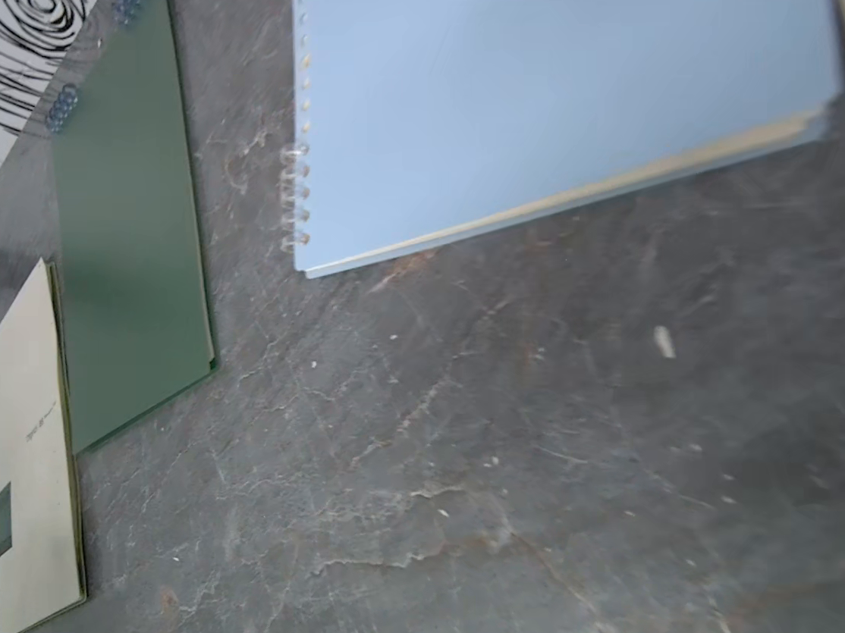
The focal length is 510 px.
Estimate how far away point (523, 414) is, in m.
0.167
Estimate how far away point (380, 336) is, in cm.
20.6
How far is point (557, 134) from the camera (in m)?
0.164
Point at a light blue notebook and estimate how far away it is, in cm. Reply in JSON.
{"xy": [526, 72], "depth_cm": 17.2}
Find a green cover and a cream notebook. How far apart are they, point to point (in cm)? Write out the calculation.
Green cover: at (136, 318), depth ≈ 33.4 cm
Cream notebook: at (40, 587), depth ≈ 39.5 cm
Difference in the image plane ≈ 21.6 cm
Depth difference = 39.5 − 33.4 = 6.1 cm
Distance = √(difference in the image plane² + depth difference²) = √(21.6² + 6.1²) = 22.4 cm
